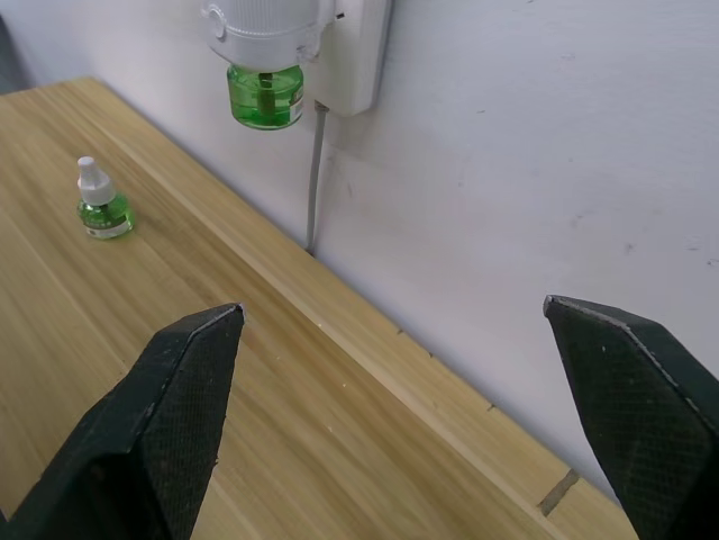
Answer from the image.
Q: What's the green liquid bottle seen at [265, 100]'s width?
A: A gripper closing on the green liquid bottle seen at [265, 100] needs an opening of about 4.0 cm.
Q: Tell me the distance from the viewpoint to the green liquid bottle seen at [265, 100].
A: From where the picture was taken, the green liquid bottle seen at [265, 100] is about 24.1 cm away.
